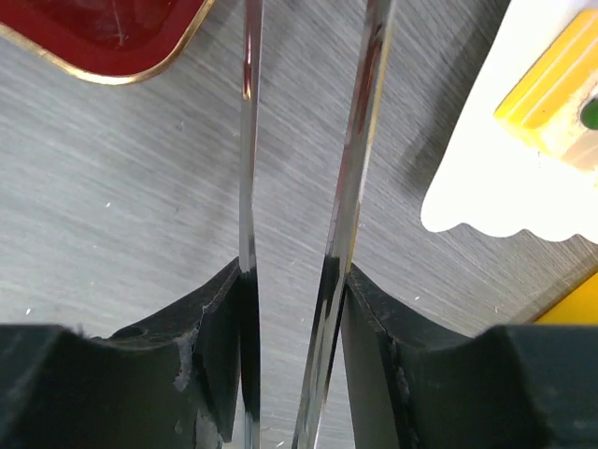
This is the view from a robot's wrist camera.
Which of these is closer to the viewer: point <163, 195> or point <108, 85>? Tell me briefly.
Point <108, 85>, by the look of it.
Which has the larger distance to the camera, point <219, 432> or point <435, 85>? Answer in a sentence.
Point <435, 85>, it's more distant.
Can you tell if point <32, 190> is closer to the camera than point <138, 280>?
Yes.
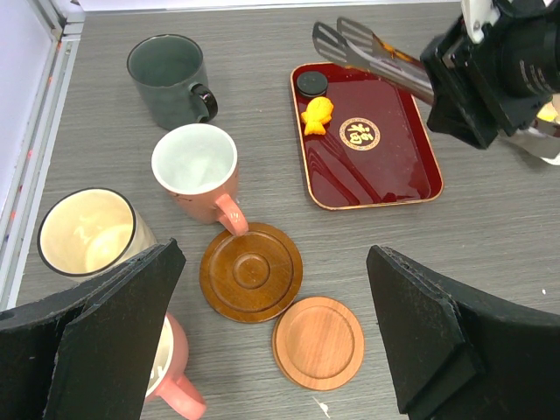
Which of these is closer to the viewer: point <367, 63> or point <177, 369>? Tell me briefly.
Point <177, 369>, by the look of it.
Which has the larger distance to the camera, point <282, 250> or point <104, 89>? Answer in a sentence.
Point <104, 89>, it's more distant.
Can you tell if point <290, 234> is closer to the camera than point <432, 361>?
No.
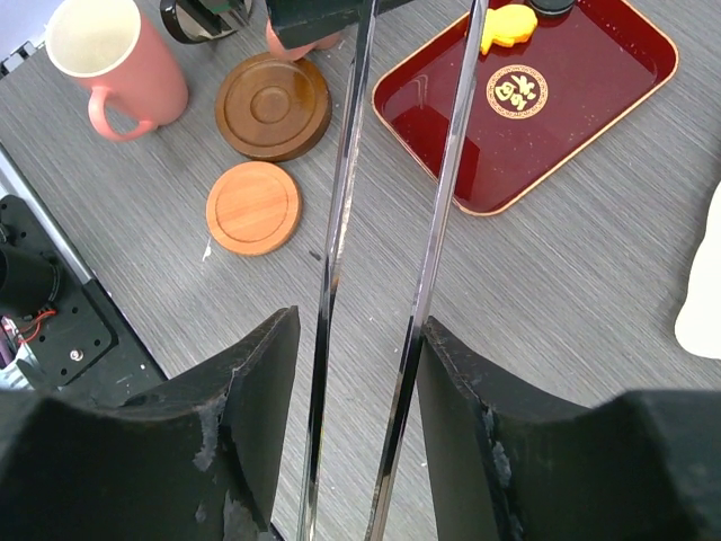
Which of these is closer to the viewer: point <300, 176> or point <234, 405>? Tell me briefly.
Point <234, 405>, by the look of it.
